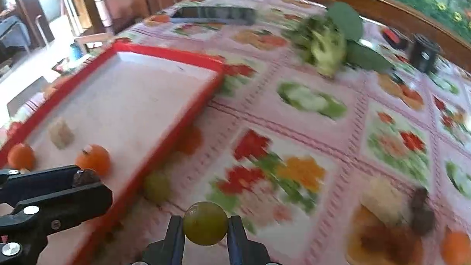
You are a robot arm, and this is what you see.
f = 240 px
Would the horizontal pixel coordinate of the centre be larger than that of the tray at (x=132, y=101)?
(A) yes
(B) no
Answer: (A)
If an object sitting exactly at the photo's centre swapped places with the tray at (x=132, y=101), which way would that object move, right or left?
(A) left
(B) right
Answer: (A)
